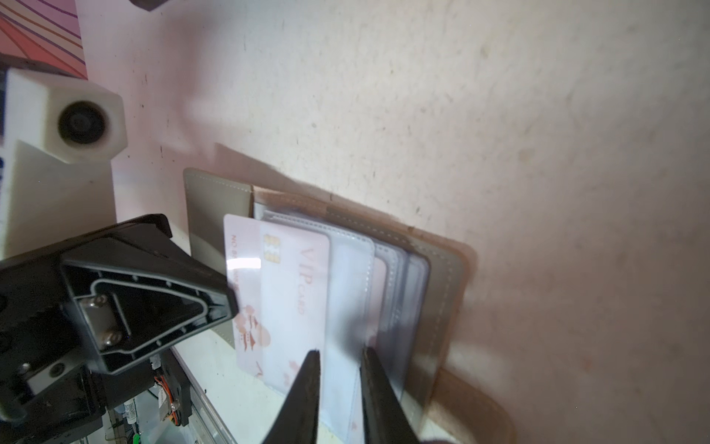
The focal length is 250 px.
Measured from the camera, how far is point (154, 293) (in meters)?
0.144

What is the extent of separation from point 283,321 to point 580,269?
0.106 m

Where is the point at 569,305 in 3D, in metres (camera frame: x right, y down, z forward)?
(0.058, 0.020, 0.063)

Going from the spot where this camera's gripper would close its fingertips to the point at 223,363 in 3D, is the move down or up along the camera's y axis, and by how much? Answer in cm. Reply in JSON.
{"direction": "down", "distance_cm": 6.7}

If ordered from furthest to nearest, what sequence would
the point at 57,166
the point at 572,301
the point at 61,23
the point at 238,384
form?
the point at 61,23, the point at 238,384, the point at 57,166, the point at 572,301

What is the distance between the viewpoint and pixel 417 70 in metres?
0.075

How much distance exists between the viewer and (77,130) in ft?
0.387

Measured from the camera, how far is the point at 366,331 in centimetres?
9.4

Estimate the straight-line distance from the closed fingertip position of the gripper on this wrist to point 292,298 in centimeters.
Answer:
3.2

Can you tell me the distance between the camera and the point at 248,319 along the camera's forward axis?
0.125 m

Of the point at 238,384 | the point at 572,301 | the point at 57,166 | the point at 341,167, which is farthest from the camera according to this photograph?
the point at 238,384

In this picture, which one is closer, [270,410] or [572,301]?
[572,301]

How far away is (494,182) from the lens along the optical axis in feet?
0.223

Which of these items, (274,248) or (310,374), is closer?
(310,374)

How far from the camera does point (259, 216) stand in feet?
0.388

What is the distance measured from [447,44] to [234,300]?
0.436 feet

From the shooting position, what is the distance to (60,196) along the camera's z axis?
126 mm

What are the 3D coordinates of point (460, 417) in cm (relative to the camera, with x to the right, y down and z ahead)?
(4.0, 6.2, 8.4)

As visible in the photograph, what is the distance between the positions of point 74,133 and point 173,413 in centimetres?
35.5

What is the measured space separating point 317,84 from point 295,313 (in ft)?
0.297

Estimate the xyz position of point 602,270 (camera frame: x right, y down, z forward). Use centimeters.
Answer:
(6.1, 1.1, 5.8)

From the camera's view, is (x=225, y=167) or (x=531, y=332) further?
(x=225, y=167)

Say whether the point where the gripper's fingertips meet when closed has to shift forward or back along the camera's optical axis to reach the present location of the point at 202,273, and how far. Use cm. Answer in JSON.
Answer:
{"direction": "forward", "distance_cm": 3.3}

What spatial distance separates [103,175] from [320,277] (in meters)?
0.142

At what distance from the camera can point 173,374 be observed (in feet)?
1.004

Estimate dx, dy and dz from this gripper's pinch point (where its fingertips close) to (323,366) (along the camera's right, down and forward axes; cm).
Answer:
(-0.7, 0.9, 1.5)

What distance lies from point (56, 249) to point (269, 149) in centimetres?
11.0
